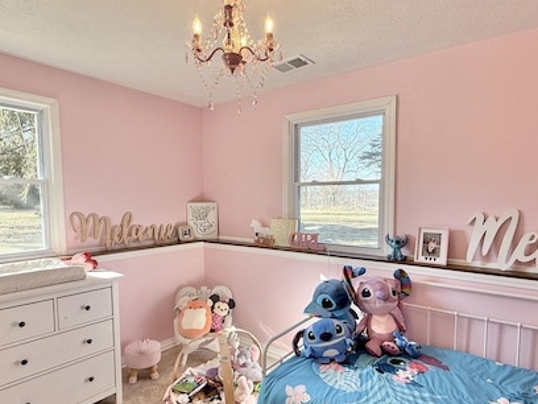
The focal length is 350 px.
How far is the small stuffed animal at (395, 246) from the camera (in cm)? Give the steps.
Opposite edges: (396, 235), (396, 262)
True size ≈ 18.1 cm
Apparent size = 262 - 235 = 27 px
Depth = focal length × true size / apparent size = 350 × 18.1 / 27 = 234.6 cm
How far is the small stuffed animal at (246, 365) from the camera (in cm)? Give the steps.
Opposite edges: (254, 344), (254, 382)
True size ≈ 28.3 cm
Apparent size = 382 - 344 = 38 px
Depth = focal length × true size / apparent size = 350 × 28.3 / 38 = 260.7 cm
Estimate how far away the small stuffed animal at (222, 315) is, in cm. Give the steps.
Opposite edges: (217, 293), (217, 332)
True size ≈ 33.3 cm
Apparent size = 332 - 293 = 39 px
Depth = focal length × true size / apparent size = 350 × 33.3 / 39 = 298.8 cm
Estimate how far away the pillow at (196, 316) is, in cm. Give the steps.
Opposite edges: (193, 298), (193, 340)
True size ≈ 33.9 cm
Apparent size = 340 - 298 = 42 px
Depth = focal length × true size / apparent size = 350 × 33.9 / 42 = 282.5 cm
